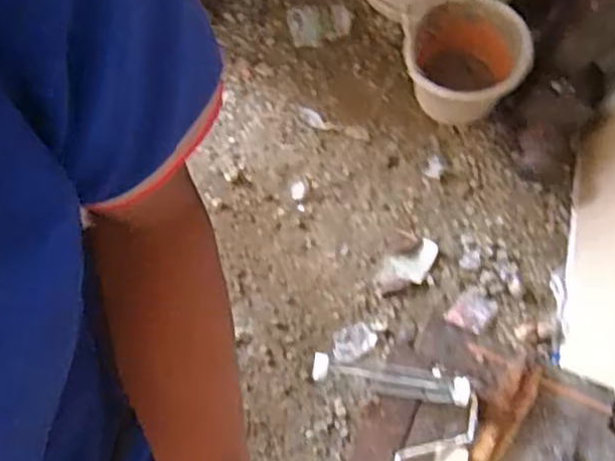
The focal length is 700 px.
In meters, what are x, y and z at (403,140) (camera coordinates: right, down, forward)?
(0.224, -0.211, 1.611)

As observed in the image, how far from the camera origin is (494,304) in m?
1.47

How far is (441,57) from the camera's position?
1.64 meters

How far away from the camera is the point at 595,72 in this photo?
5.943 feet

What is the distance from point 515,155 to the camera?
1597mm

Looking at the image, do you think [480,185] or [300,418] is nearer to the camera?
[300,418]

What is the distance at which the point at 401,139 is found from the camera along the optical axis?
1.61 m

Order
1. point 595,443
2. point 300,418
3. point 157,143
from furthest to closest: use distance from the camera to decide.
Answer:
point 300,418 → point 595,443 → point 157,143

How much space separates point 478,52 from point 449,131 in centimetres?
19.3

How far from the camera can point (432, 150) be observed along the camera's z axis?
1607 mm

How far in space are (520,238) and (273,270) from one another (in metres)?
0.55

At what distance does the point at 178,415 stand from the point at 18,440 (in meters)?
0.10

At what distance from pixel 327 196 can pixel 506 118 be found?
50.8 cm

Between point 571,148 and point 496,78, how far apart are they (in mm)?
237

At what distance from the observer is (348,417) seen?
1.41 meters

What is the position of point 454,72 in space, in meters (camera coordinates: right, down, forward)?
(0.353, -0.379, 1.646)

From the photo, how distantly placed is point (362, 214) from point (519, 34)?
21.49 inches

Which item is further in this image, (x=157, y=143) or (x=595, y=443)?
(x=595, y=443)

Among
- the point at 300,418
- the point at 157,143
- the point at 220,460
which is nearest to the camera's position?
the point at 157,143

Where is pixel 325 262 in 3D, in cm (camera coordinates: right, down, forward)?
(4.0, 6.6, 148.3)

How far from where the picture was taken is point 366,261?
1.49 meters

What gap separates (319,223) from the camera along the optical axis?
1539 mm
